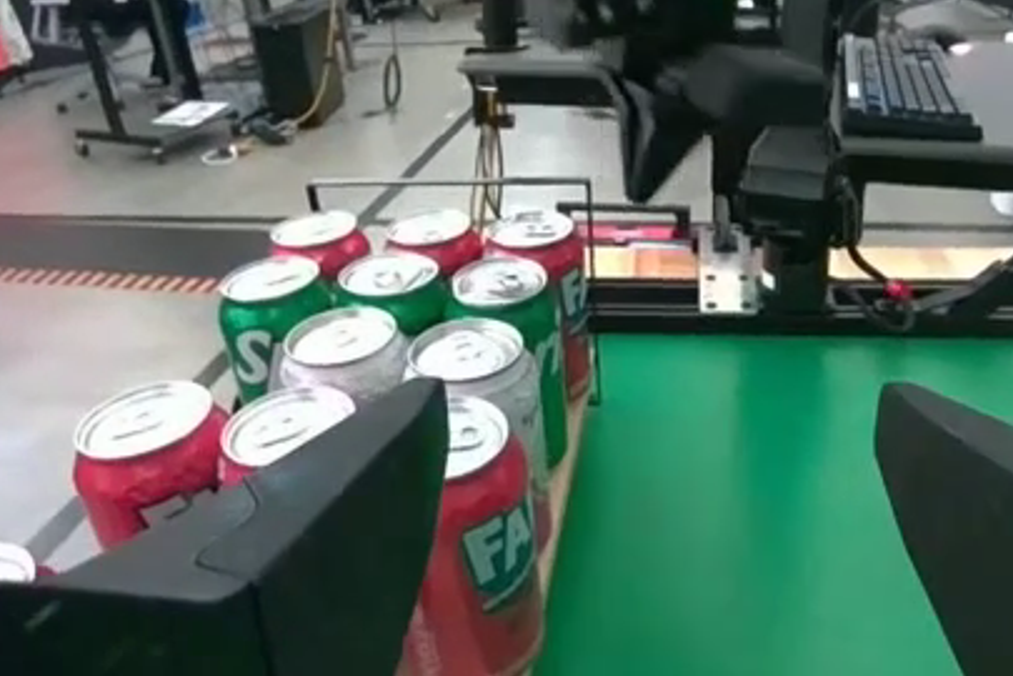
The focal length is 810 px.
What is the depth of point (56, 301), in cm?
265.3
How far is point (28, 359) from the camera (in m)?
2.345
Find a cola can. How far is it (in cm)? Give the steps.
Pixel: (296, 414)
Edge pixels: (223, 455), (336, 390)
Apparent size = √((336 − 223)² + (455 − 390)²) = 130 px
Actual size ≈ 5.2 cm
Depth = focal length × actual size ÷ apparent size = 810 × 5.2 ÷ 130 = 32.4 cm
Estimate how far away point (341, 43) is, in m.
4.682
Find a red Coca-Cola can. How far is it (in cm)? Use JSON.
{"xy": [146, 439], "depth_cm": 33.5}
